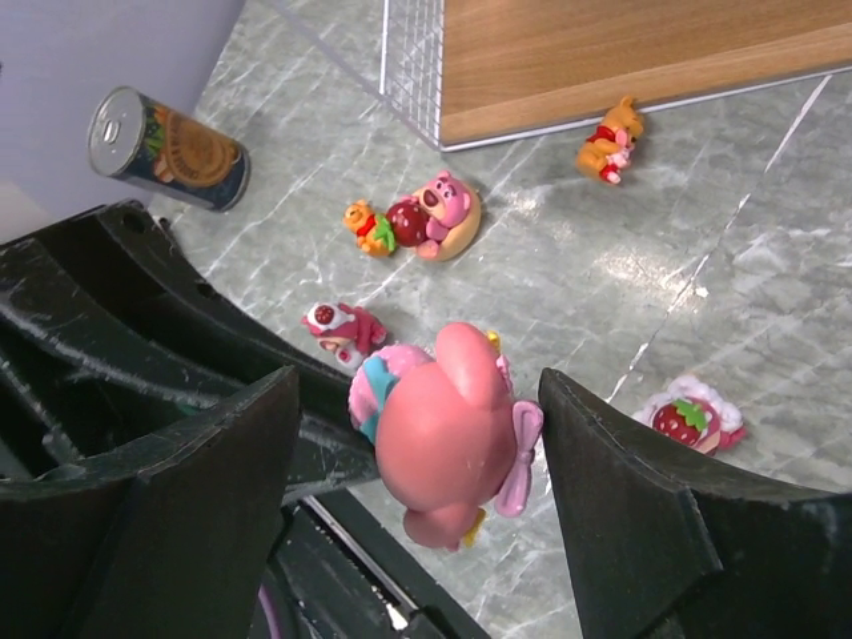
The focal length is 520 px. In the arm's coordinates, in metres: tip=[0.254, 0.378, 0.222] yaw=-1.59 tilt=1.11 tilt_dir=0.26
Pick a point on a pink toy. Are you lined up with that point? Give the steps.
Pink toy: pixel (690, 413)
Going straight down, the gripper lands at: (417, 381)
Error right in the picture: about 0.060 m
Error up in the picture: about -0.011 m
Picture right, in the arm's axes = (cos(yaw), sin(yaw)) = (cos(-1.59), sin(-1.59)) = (-0.019, -1.000)
Picture up, in the arm's axes = (-sin(yaw), cos(yaw)) = (1.000, -0.019)
Move = error right * picture right + error up * picture up = 0.060 * (-0.019, -1.000) + (-0.011) * (1.000, -0.019) = (-0.012, -0.060) m
Goal = tip + move = (0.254, 0.378) + (-0.012, -0.060) = (0.242, 0.318) m
Length of the move = sqrt((-0.012)^2 + (-0.060)^2) = 0.061 m
Lined up (within 0.02 m)? 0.061 >= 0.02, so no
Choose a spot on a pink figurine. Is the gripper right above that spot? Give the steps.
Pink figurine: pixel (348, 332)
Going straight down, the gripper lands at: (417, 381)
Error right in the picture: about -0.156 m
Error up in the picture: about 0.043 m
Picture right, in the arm's axes = (cos(yaw), sin(yaw)) = (cos(-1.59), sin(-1.59)) = (-0.019, -1.000)
Picture up, in the arm's axes = (-sin(yaw), cos(yaw)) = (1.000, -0.019)
Move = error right * picture right + error up * picture up = -0.156 * (-0.019, -1.000) + 0.043 * (1.000, -0.019) = (0.046, 0.155) m
Goal = tip + move = (0.254, 0.378) + (0.046, 0.155) = (0.300, 0.533) m
Length of the move = sqrt(0.046^2 + 0.155^2) = 0.162 m
Lined up (within 0.02 m)? 0.162 >= 0.02, so no
